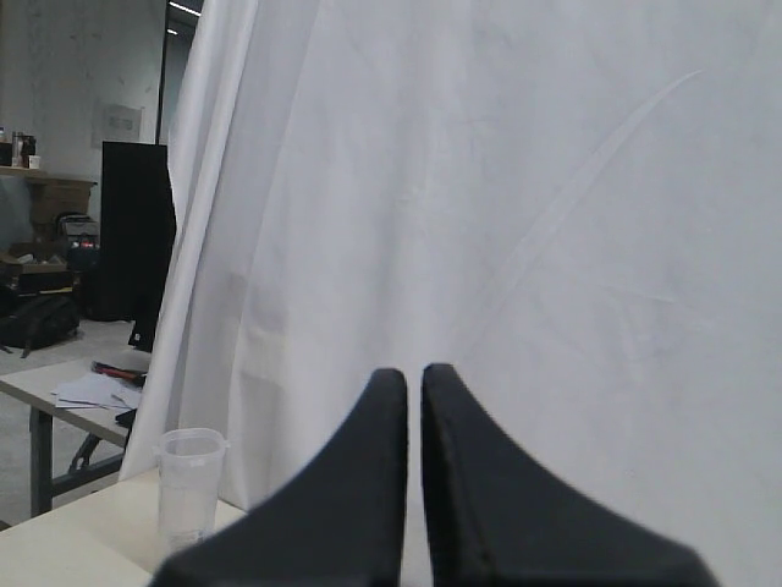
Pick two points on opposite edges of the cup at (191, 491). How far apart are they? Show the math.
Actual size ≈ 6.7 cm
Endpoints: (160, 491), (217, 491)
Apparent size = 217 - 160 = 57 px
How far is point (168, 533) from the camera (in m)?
0.740
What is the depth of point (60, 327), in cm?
358.5
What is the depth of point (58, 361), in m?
3.329
